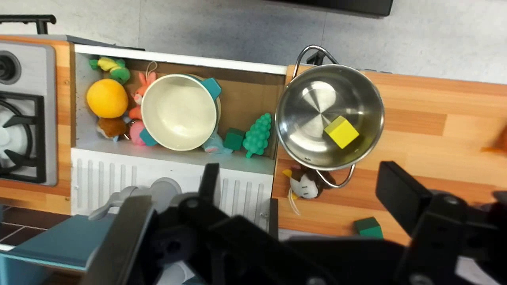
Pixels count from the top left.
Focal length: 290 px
Prompt: If I'm setting the yellow block @ [340, 130] down, will it need more room than the pot @ [331, 91]? Answer in JSON.
Response: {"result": "no"}

Prompt: Hauling the yellow block @ [340, 130] over to the green block @ [235, 135], which side of the yellow block @ [340, 130] is the trailing side, left or right? Answer in JSON.
Response: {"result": "right"}

Prompt: If things can only be pushed leftward in the camera's view, which of the yellow block @ [340, 130] or the green block @ [235, 135] should be pushed to widen the gap between them? Answer in JSON.
Response: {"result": "the green block"}

Prompt: Which side should I shove the pot @ [331, 91] from, right or left, so it slides out of the frame across the closer side edge? Answer in JSON.
Response: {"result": "left"}

